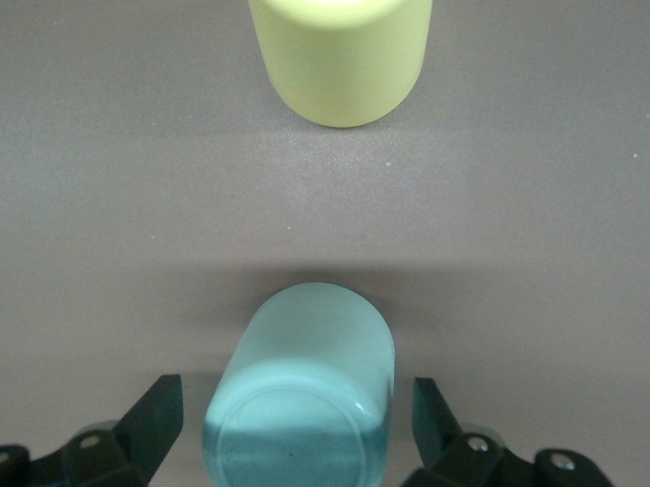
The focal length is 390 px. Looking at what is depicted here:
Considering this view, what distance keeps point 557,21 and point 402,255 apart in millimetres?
128

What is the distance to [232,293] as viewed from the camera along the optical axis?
0.195m

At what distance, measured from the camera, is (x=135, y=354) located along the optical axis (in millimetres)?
200

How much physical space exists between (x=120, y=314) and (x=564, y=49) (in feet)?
0.817

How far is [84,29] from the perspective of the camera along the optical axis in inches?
7.53

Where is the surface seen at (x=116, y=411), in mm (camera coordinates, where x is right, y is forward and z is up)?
(-110, 203, -87)

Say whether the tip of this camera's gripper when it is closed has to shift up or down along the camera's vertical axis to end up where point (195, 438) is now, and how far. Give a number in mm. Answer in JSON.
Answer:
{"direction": "down", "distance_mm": 40}

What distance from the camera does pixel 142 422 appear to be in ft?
0.386

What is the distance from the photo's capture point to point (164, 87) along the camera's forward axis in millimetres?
191

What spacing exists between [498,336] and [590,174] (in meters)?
0.087

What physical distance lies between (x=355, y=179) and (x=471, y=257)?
67 mm

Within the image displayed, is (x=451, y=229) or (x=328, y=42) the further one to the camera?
(x=451, y=229)

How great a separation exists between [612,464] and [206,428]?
19.5 centimetres

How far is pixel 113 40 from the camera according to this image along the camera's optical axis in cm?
19.1

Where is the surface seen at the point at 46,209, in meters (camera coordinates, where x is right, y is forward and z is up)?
(-0.143, 0.198, 0.018)

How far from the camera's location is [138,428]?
116 millimetres

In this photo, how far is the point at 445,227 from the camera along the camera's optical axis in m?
0.187

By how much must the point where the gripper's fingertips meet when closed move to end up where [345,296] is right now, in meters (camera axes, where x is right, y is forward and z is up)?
(0.019, 0.017, 0.036)

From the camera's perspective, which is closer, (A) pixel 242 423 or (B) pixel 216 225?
(A) pixel 242 423

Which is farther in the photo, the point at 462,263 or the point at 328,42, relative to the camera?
the point at 462,263

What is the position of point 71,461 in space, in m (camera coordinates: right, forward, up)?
(-0.065, 0.098, -0.055)

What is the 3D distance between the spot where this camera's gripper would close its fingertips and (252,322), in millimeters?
35

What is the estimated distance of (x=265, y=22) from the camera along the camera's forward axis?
4.71 inches

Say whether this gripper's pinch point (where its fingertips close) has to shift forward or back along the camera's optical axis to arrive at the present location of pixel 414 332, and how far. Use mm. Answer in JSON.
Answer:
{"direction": "forward", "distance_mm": 27}

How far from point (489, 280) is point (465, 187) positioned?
4.6 cm
